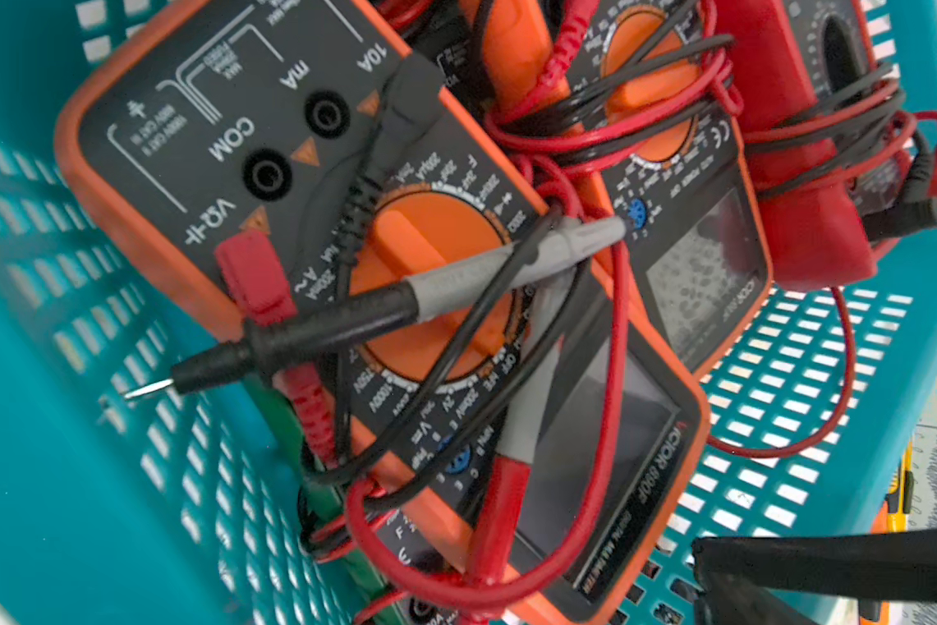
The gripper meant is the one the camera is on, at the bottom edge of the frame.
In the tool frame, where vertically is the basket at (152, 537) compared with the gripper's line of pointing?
Jog 3 cm up.

